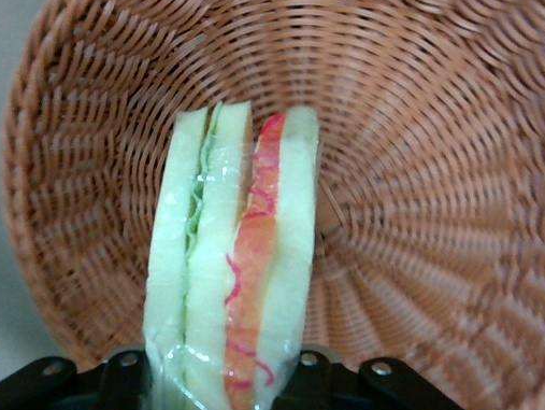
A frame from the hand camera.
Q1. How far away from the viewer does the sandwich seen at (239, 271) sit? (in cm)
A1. ~11.6 cm.

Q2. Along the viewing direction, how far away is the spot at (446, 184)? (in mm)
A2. ~212 mm.

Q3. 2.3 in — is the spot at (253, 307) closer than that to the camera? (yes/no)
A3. No.

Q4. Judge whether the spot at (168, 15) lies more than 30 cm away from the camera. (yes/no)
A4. No.

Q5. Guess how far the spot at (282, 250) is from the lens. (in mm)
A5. ~118 mm.

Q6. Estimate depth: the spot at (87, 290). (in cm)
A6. ~22.9 cm.

